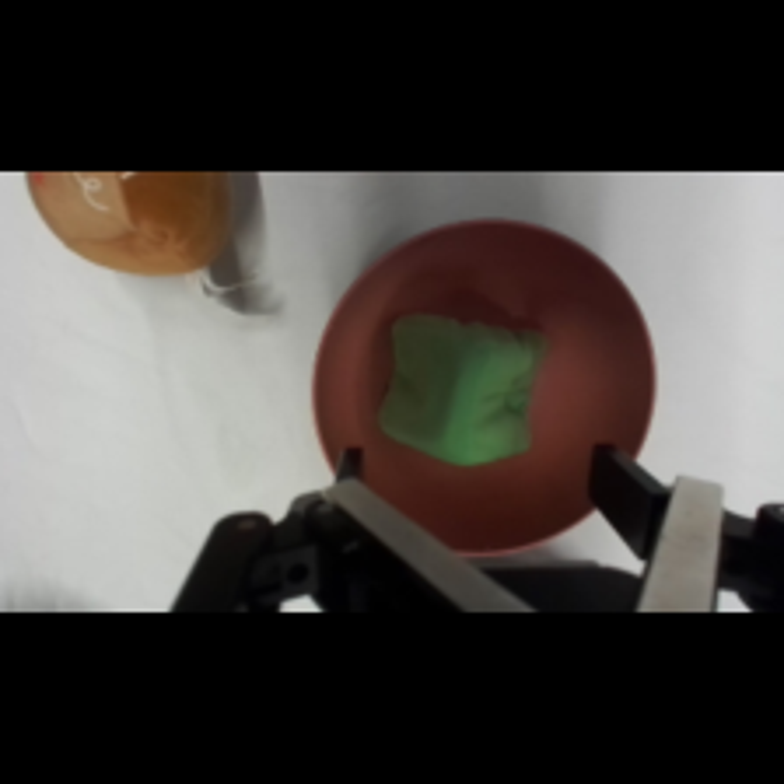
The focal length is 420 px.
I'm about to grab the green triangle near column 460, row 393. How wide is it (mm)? 78 mm.
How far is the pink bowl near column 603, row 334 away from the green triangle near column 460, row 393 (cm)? 8.4 cm.
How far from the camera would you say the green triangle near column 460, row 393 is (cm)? 21.8 cm.
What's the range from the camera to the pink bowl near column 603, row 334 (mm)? 225 mm.
